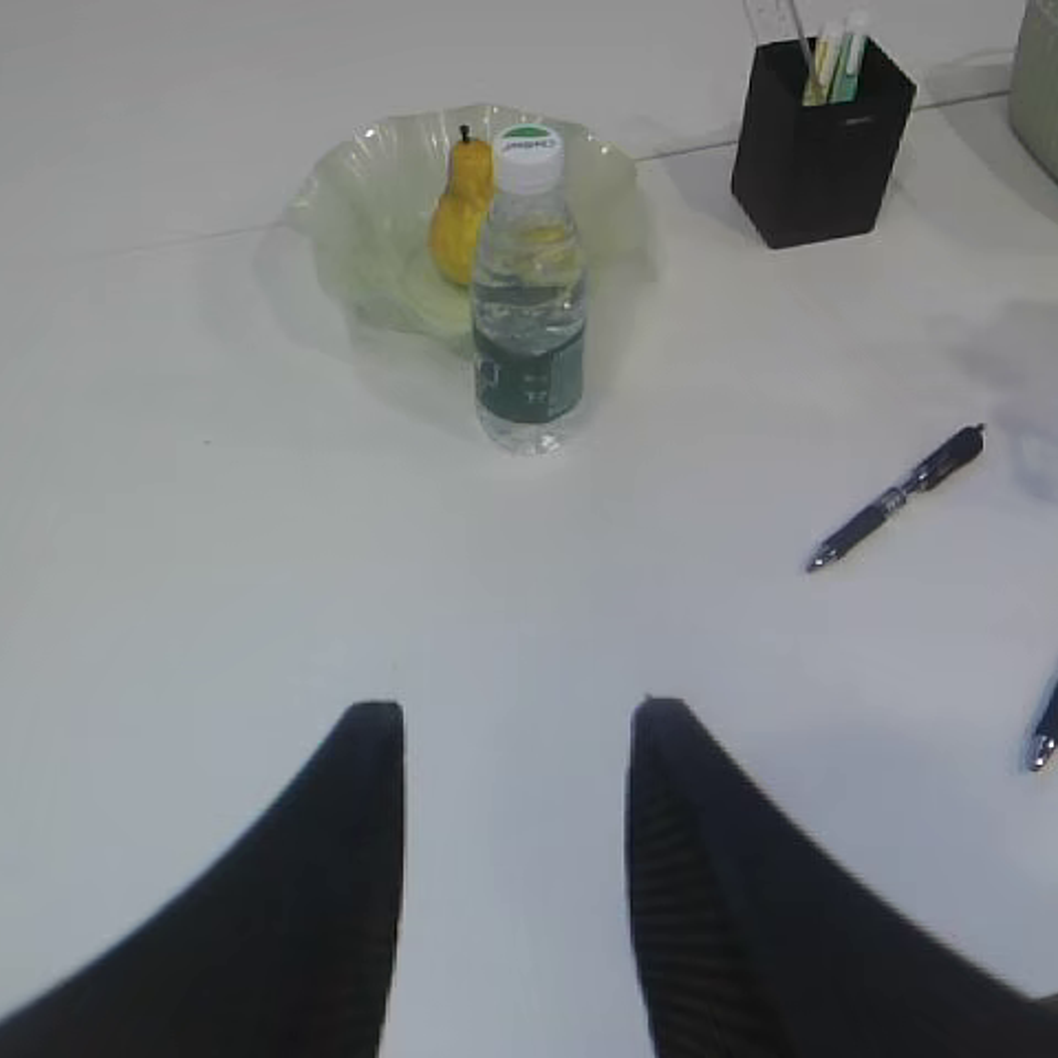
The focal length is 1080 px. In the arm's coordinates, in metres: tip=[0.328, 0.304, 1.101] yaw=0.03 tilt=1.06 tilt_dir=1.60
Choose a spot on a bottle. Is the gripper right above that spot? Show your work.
Bottle: pixel (530, 265)
Where the gripper would land: below the image
Offset right in the image: about 0.013 m
Offset up in the image: about 0.357 m
Image right, in the arm's axes = (cos(yaw), sin(yaw)) = (cos(0.03), sin(0.03)) = (1.000, 0.030)
Image up, in the arm's axes = (-sin(yaw), cos(yaw)) = (-0.030, 1.000)
Move = offset right * image right + offset up * image up = 0.013 * (1.000, 0.030) + 0.357 * (-0.030, 1.000) = (0.002, 0.357) m
Goal = tip + move = (0.328, 0.304) + (0.002, 0.357) = (0.330, 0.661) m
Distance to move = sqrt(0.002^2 + 0.357^2) = 0.357 m
Lined up (within 0.02 m)? 0.357 >= 0.02, so no
